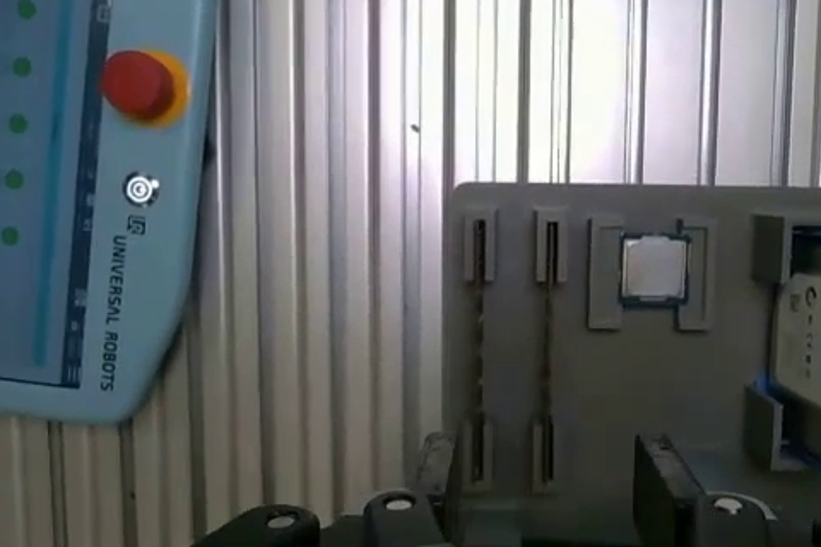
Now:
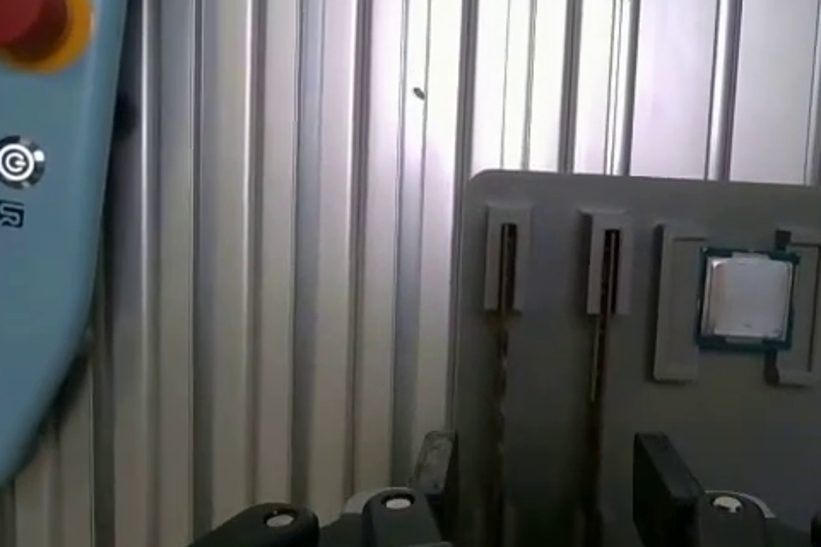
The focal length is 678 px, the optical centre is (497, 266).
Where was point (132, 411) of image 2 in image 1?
[216, 363]
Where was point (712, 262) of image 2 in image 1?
[627, 243]
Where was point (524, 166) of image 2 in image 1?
[492, 176]
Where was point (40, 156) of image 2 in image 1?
[156, 184]
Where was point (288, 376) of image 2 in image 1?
[327, 335]
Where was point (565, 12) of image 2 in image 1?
[517, 66]
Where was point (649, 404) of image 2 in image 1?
[588, 347]
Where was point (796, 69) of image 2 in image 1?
[687, 100]
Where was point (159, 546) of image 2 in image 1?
[237, 462]
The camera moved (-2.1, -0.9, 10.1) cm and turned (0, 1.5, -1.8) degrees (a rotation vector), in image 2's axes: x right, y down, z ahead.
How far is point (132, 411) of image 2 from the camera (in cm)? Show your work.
Match in image 1: (216, 363)
Lens distortion: small
Without the rotation = (216, 363) rotated by (0, -1.5, 1.8) degrees = (192, 355)
Shift in x = 192 - 132 = 60 px
Pixels from centre = 192 - 497 = -305 px
Depth = (focal length × move right - pixels from centre × move ahead) / shift = (678 × (-2.1) - (-305) × 10.1) / 60 = (-1423.8 - (-3080.5)) / 60 = 1656.7 / 60 = 27.6 cm
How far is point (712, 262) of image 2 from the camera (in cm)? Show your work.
Match in image 1: (627, 243)
Lens distortion: small
Without the rotation = (627, 243) rotated by (0, -1.5, 1.8) degrees = (609, 247)
Shift in x = 609 - 712 = -103 px
Pixels from centre = 609 - 497 = 112 px
Depth = (focal length × move right - pixels from centre × move ahead) / shift = (678 × (-2.1) - 112 × 10.1) / (-103) = (-1423.8 - 1131.2) / (-103) = -2555 / (-103) = 24.8 cm
